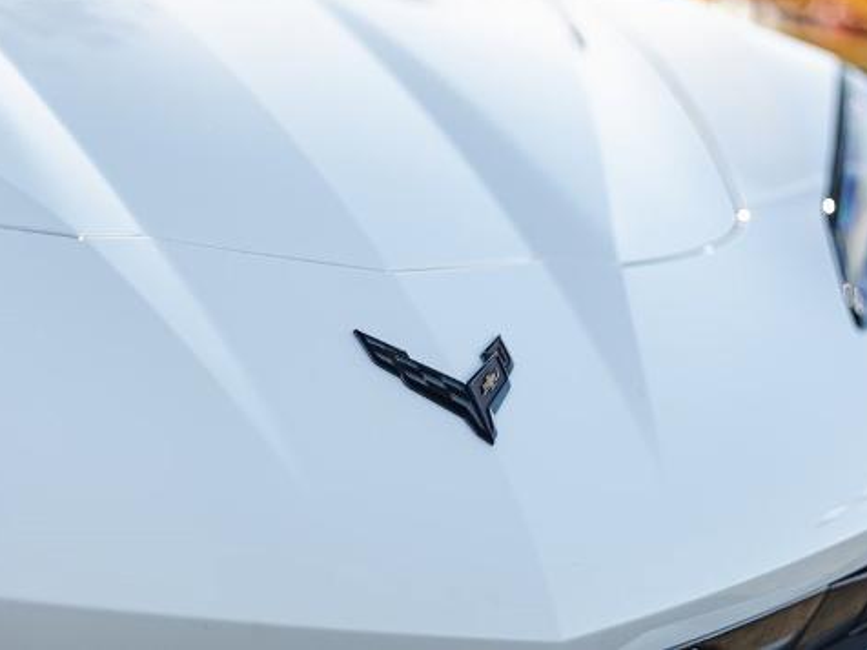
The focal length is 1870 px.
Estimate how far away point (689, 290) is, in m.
1.913
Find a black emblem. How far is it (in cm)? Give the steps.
Position in the image: (450, 388)
Endpoints: (354, 334), (501, 399)
Apparent span = sqrt((501 - 354)^2 + (399 - 334)^2) = 161 px
Actual span ≈ 14.3 cm
Distance = focal length * actual span / apparent span = 1870 * 14.3 / 161 = 166.1 cm
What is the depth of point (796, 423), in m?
1.784
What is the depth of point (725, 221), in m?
2.073
